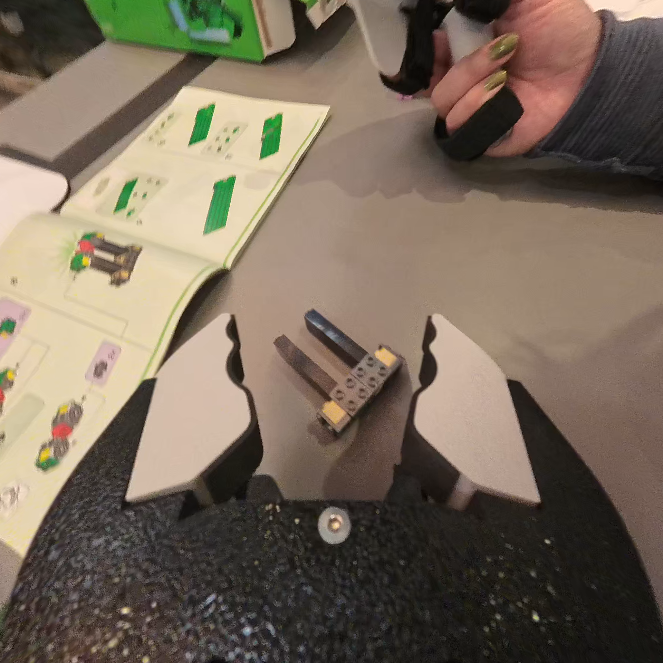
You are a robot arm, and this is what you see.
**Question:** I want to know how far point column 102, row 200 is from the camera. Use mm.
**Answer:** around 245 mm

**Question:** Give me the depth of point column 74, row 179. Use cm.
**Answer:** around 26.6 cm

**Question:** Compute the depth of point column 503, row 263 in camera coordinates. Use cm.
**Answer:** around 19.1 cm

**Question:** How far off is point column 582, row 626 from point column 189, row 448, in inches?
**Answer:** around 3.0 in

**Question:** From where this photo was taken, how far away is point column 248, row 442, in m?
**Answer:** around 0.070 m

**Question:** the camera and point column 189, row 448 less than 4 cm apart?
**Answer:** no

